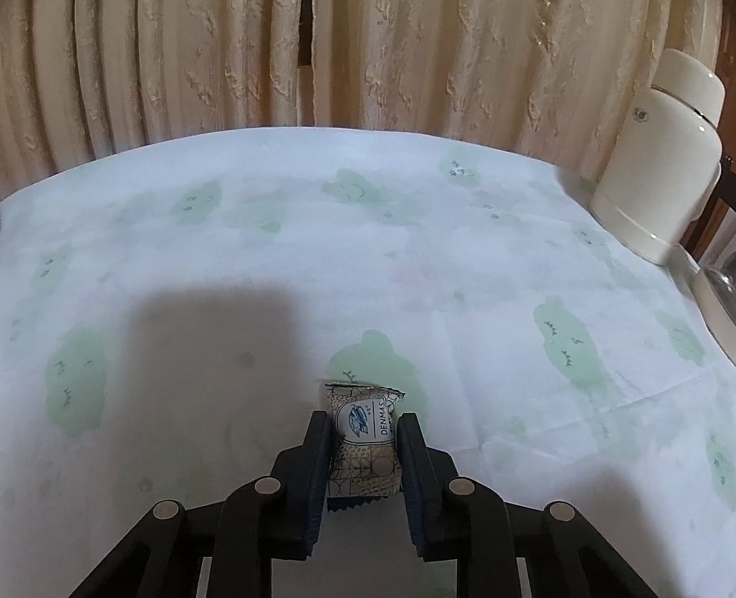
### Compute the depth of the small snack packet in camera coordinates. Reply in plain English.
The depth is 104 millimeters.

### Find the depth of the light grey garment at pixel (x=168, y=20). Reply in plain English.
I can't spot any light grey garment.

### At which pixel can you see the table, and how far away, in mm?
(x=471, y=248), 223 millimeters

